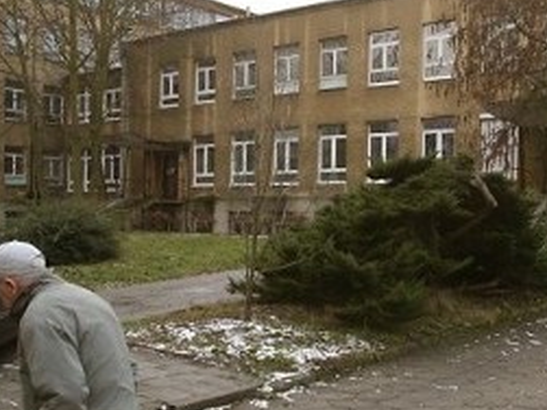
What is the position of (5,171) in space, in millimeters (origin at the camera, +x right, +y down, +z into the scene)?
(-13193, -1627, 40827)

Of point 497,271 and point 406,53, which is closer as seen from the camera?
point 497,271

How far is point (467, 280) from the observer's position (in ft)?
40.7

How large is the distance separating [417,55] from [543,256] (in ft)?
59.5

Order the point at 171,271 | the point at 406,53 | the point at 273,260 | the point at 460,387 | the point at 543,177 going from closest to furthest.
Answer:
the point at 460,387 → the point at 273,260 → the point at 171,271 → the point at 543,177 → the point at 406,53

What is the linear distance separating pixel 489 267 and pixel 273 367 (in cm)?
546

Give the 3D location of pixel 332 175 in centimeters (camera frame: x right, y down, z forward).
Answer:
(231, -112, 3203)

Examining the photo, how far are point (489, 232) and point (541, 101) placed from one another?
8124mm

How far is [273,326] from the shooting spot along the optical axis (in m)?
9.84

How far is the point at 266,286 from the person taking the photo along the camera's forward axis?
10.8 m

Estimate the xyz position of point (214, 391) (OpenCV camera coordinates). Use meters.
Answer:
(-0.52, 1.67, 7.26)

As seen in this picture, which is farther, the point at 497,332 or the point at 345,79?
the point at 345,79

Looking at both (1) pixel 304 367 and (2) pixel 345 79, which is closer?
(1) pixel 304 367

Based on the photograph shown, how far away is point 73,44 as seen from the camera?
26.9 meters

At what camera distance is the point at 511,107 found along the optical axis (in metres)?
20.4

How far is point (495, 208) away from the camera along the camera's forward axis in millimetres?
11751

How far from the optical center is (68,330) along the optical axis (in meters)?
3.05

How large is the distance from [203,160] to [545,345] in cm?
2707

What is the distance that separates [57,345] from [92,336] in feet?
0.50

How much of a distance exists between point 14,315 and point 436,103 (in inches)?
1075

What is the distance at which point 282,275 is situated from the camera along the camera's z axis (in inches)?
416

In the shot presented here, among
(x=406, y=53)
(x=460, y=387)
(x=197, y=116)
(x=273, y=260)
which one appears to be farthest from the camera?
(x=197, y=116)

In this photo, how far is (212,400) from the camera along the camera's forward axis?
7.03m
